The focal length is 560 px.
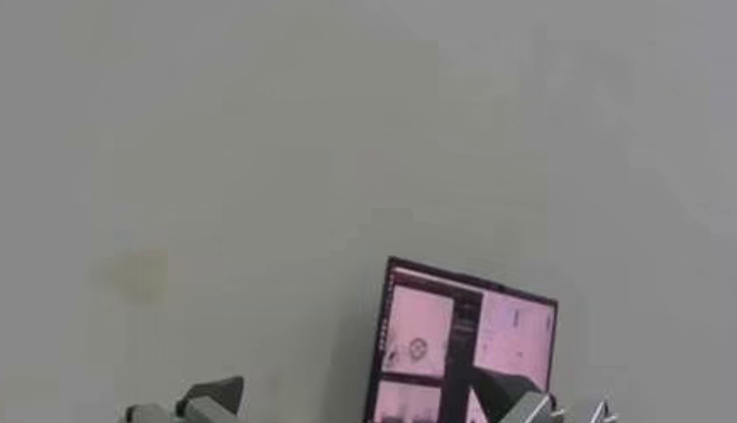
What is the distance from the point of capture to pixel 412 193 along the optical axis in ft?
2.892

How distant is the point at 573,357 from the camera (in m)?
1.033

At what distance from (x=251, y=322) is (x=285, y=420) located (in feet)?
0.486

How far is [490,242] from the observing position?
0.953 metres

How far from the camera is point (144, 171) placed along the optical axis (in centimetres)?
68.2

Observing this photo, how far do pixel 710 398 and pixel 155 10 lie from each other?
131.7cm

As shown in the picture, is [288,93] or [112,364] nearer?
[112,364]

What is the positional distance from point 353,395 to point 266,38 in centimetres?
52.1

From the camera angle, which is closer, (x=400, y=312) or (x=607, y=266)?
(x=400, y=312)

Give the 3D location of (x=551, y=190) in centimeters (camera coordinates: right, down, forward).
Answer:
(32.5, -3.6, 102.7)

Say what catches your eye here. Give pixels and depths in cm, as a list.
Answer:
- open laptop (459,347): 82.5 cm

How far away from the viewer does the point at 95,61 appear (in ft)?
2.162

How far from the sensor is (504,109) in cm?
98.2

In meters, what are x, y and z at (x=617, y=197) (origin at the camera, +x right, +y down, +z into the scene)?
(0.478, -0.025, 1.112)

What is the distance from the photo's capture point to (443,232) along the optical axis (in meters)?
0.905

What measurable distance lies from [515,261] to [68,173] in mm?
704

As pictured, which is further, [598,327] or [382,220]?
[598,327]

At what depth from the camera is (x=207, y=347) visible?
0.709 meters
